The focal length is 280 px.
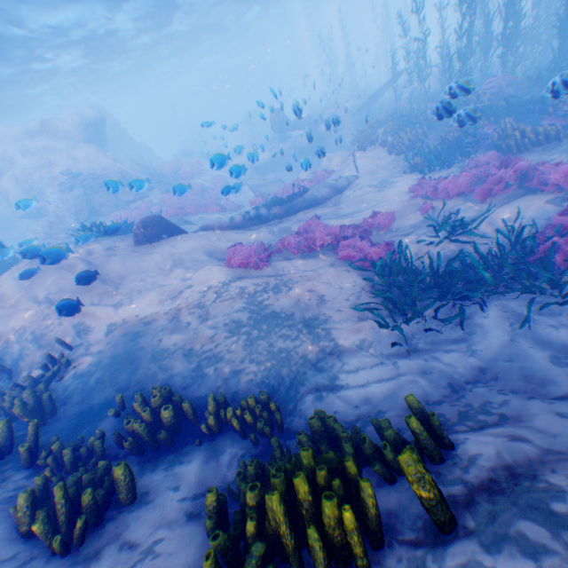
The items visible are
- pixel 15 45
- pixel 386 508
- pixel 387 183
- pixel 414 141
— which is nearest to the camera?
pixel 386 508

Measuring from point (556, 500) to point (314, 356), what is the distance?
4.18 m

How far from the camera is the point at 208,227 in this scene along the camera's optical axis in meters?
11.3

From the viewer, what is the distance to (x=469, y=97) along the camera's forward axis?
42.2ft

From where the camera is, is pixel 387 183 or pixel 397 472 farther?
pixel 387 183

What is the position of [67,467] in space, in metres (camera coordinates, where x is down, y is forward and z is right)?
(2.68, 4.16, -3.17)

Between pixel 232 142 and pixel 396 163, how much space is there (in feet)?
94.9

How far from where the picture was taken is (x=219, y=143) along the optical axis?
4291cm

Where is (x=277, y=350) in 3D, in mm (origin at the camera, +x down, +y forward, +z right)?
(1468, 6305, -148)

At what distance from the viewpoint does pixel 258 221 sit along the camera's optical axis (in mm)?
12016

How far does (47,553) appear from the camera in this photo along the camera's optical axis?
3.11 m

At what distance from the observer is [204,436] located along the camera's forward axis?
4953 mm

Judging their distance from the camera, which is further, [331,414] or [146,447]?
[146,447]

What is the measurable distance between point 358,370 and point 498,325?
112 inches

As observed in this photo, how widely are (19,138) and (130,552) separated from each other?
31774 millimetres

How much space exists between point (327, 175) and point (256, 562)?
15575 millimetres

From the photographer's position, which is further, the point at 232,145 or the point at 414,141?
the point at 232,145

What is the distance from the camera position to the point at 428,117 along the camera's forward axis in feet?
46.1

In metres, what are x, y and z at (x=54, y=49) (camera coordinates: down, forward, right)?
(-17.87, 21.62, -17.47)

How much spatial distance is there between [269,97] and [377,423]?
63477 mm

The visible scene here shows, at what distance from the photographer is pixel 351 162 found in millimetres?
15812

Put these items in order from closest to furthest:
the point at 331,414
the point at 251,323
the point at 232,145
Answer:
the point at 331,414 → the point at 251,323 → the point at 232,145

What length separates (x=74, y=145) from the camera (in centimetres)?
2217
